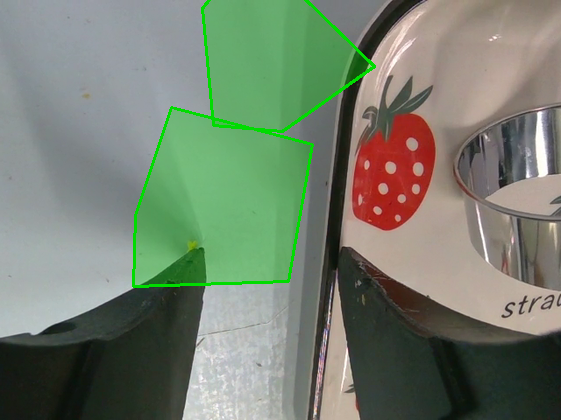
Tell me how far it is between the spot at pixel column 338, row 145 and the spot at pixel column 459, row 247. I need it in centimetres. 9.6 centimeters
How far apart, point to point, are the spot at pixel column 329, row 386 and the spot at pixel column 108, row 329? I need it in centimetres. 15.9 centimeters
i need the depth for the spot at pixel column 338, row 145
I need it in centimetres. 13.4 centimeters
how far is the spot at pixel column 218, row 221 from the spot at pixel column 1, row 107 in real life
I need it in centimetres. 7.9 centimeters
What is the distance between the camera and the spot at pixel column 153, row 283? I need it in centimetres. 10.5 centimeters
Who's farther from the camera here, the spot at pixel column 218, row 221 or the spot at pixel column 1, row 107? The spot at pixel column 218, row 221
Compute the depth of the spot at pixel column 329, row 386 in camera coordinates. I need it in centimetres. 20.1 centimeters
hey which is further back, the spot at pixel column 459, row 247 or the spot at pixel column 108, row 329 The spot at pixel column 459, row 247
